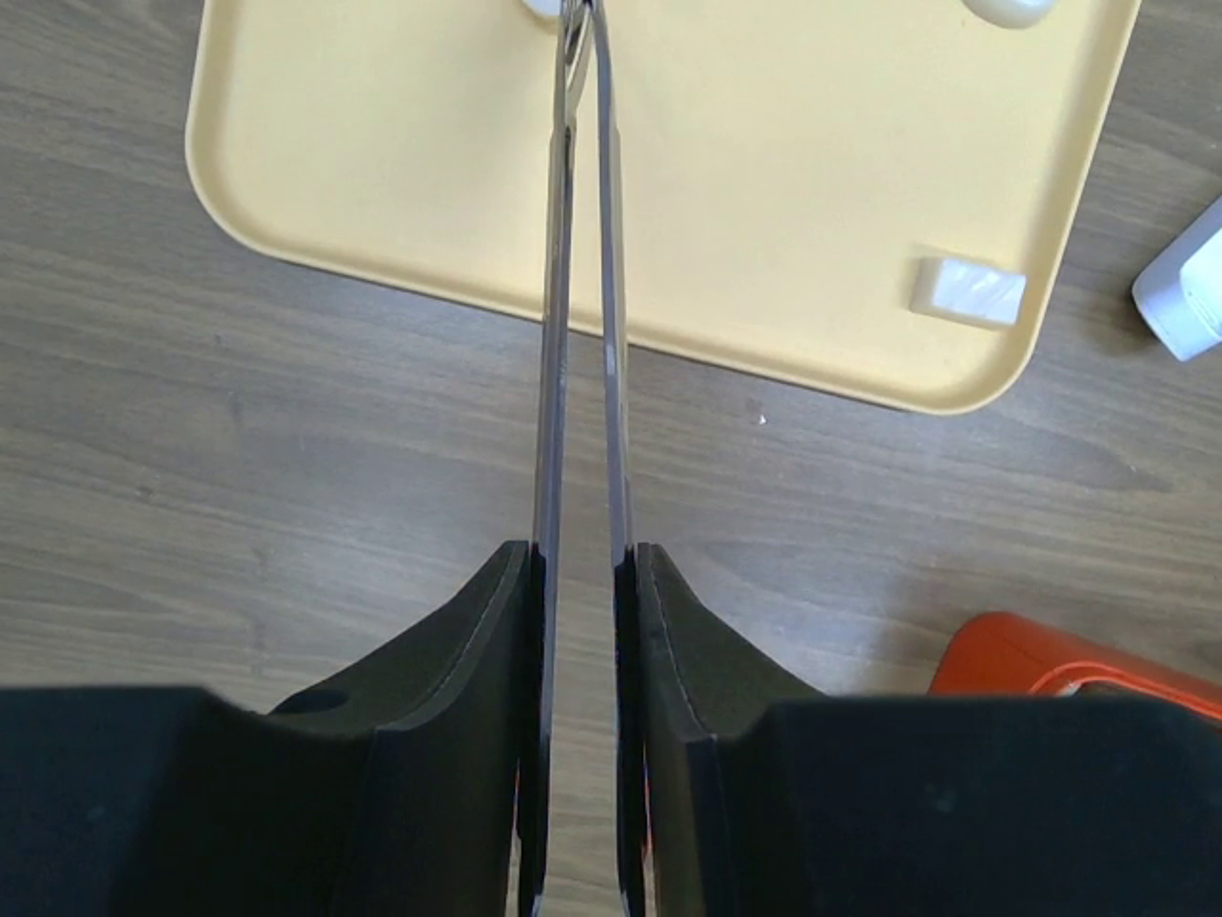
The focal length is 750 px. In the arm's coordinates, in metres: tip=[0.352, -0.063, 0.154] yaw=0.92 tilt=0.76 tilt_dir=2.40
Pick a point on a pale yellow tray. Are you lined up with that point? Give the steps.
Pale yellow tray: pixel (816, 144)
Where the gripper would land if it went straight down: (569, 474)
Offset right in the image ≈ 0.091 m
Offset up in the image ≈ 0.120 m
Image right, in the arm's axes = (cos(yaw), sin(yaw)) = (cos(0.92), sin(0.92)) = (0.606, 0.796)
Image up, in the arm's axes = (-sin(yaw), cos(yaw)) = (-0.796, 0.606)
Move = offset right × image right + offset up × image up = 0.091 × (0.606, 0.796) + 0.120 × (-0.796, 0.606) = (-0.040, 0.145) m
Goal = tip + move = (0.352, -0.063) + (-0.040, 0.145) = (0.312, 0.082) m
Length of the move = √((-0.040)² + 0.145²) = 0.150 m
Lined up (within 0.02 m)? 0.150 ≥ 0.02, so no
